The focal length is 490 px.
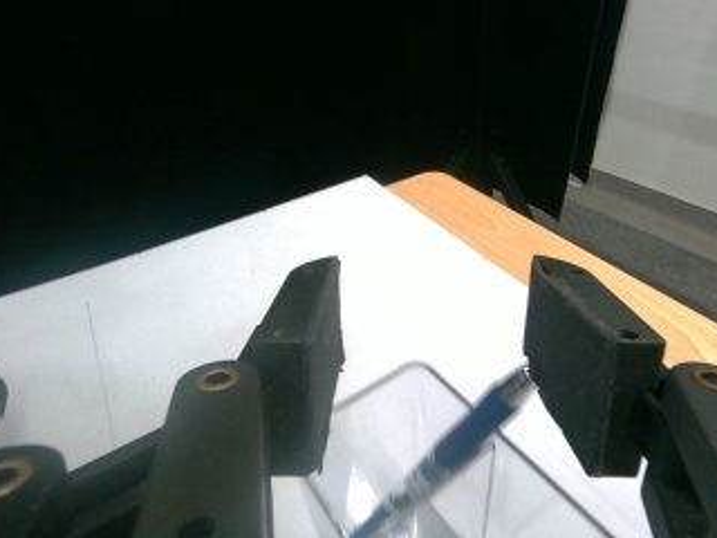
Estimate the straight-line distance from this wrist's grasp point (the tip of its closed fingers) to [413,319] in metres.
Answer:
0.246

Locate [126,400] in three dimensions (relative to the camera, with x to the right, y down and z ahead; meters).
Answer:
(-0.148, 0.084, 0.321)

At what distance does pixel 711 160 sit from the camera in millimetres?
1336

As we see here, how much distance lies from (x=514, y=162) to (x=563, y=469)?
1222mm

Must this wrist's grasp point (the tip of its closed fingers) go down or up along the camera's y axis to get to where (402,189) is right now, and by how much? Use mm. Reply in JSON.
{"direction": "up", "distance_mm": 98}

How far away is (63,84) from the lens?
78.6cm

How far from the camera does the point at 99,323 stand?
38.4 centimetres

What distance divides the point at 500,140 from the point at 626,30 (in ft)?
1.749

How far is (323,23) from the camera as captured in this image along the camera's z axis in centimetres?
98.0

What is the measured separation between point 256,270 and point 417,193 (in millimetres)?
210

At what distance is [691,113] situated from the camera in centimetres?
133.5

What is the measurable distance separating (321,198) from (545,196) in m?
0.981

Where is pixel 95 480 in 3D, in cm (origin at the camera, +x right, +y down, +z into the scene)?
(-3.2, 2.6, 6.1)

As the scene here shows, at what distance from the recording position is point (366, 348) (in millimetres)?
336

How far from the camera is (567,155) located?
3.934 ft

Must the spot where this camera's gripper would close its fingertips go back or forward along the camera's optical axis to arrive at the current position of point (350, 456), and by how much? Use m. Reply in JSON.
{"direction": "forward", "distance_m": 0.074}

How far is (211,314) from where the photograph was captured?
0.379 m

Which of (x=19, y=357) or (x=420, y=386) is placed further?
(x=19, y=357)

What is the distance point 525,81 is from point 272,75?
65.1cm

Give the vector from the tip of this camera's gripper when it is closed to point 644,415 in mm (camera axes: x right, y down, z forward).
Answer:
(26, 14, -42)

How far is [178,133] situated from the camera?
0.909 meters

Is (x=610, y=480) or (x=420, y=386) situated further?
(x=610, y=480)

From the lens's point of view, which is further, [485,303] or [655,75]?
[655,75]

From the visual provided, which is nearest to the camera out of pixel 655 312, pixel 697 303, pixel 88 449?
pixel 88 449

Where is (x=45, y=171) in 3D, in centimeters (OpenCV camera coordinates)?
(-50.9, -15.9, 82.5)

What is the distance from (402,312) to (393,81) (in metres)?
0.906

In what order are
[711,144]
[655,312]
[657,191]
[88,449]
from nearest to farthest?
1. [88,449]
2. [655,312]
3. [711,144]
4. [657,191]
